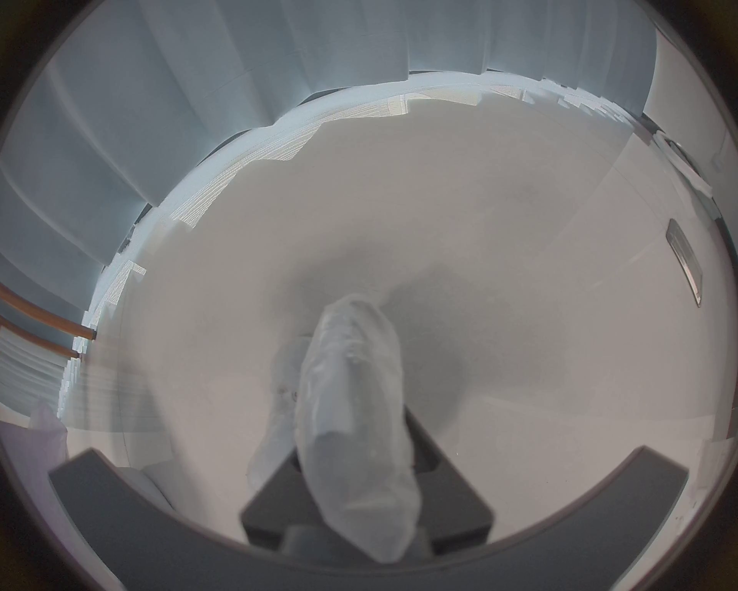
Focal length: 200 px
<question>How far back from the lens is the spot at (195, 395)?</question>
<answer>about 11.7 centimeters</answer>
